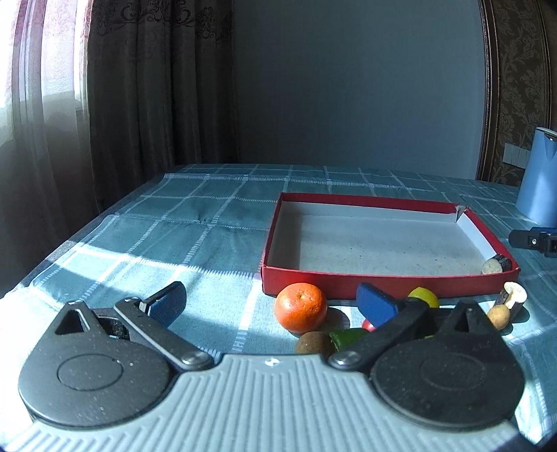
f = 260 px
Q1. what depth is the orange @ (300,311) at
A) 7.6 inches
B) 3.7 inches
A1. A

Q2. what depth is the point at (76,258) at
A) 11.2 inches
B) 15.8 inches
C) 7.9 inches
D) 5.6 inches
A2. A

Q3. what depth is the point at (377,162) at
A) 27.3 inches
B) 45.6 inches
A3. B

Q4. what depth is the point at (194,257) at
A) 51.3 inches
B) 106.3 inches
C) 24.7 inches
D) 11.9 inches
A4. D

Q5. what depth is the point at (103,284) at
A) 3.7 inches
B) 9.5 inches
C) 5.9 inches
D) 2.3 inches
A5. B

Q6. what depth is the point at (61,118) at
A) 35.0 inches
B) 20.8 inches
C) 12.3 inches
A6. B

